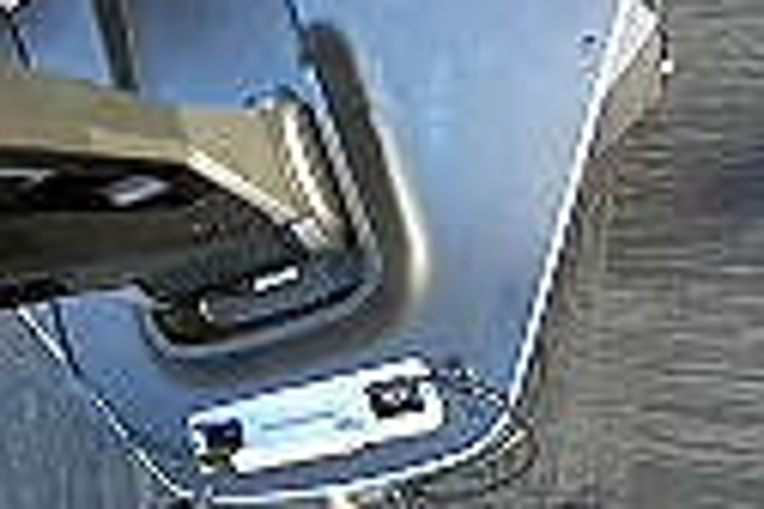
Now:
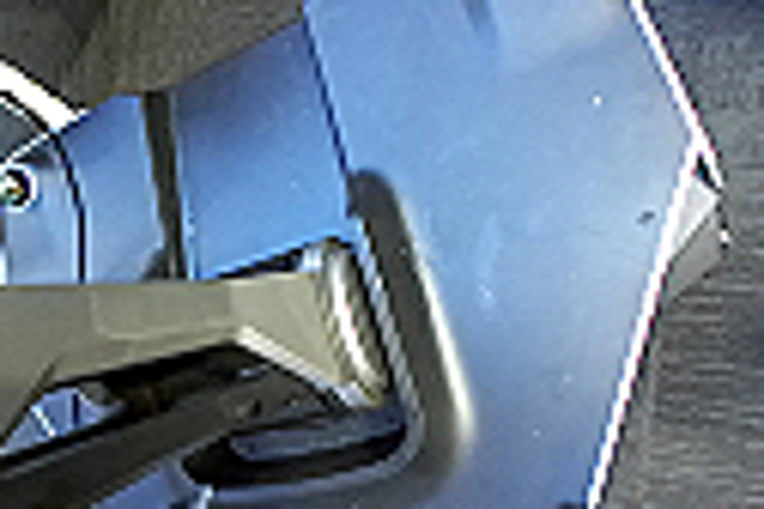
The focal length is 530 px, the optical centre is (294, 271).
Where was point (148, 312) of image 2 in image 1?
[89, 106]
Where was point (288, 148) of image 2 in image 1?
[240, 12]
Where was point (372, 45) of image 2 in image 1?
out of view
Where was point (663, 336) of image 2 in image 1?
[614, 191]
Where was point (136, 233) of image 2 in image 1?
hidden
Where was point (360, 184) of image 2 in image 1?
[312, 36]
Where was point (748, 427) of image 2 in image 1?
[690, 272]
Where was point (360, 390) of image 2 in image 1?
[318, 229]
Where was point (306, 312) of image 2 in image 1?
[257, 143]
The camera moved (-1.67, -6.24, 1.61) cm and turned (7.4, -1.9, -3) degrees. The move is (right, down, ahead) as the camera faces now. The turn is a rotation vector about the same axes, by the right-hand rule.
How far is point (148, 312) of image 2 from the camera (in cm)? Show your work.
Same point in image 1: (89, 106)
Lens distortion: small
Corrected for the turn = (89, 106) rotated by (-7.4, 1.9, 3) degrees = (122, 171)
Disparity in y = 171 - 312 = -141 px
Pixels from centre = 171 - 271 = -100 px
Depth = (focal length × move down - pixels from centre × move ahead) / disparity = (530 × (-6.24) - (-100) × 1.61) / (-141) = (-3307.2 - (-161)) / (-141) = -3146.2 / (-141) = 22.3 cm
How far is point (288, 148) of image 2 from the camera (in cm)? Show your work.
Same point in image 1: (240, 12)
Lens distortion: small
Corrected for the turn = (240, 12) rotated by (-7.4, 1.9, 3) degrees = (271, 91)
Disparity in y = 91 - 148 = -57 px
Pixels from centre = 91 - 271 = -180 px
Depth = (focal length × move down - pixels from centre × move ahead) / disparity = (530 × (-6.24) - (-180) × 1.61) / (-57) = (-3307.2 - (-289.8)) / (-57) = -3017.4 / (-57) = 52.9 cm
